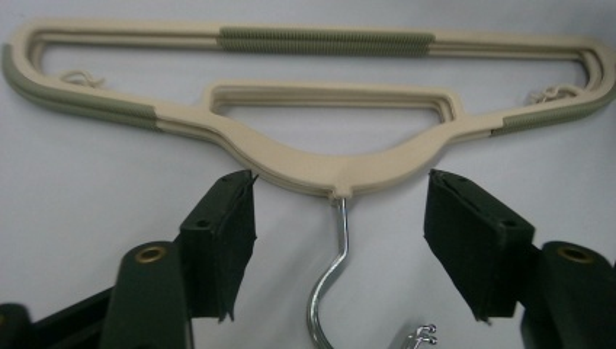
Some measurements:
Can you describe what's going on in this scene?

A beige clothes hanger with green grip sections lies upside down on a plain, pale surface, with its shiny metal hook pointing toward the camera. Two black gripper fingers reach in from the lower left and lower right, on either side of the hook.

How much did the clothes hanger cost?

I can't tell its price from the photo.

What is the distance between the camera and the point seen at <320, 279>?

Its depth is about 14.8 cm.

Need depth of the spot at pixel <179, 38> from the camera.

Estimated at 22.4 cm.

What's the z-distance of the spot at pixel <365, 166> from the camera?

Roughly 17.5 cm from the viewpoint.

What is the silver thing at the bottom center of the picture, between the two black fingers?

It is a curved metal hook.

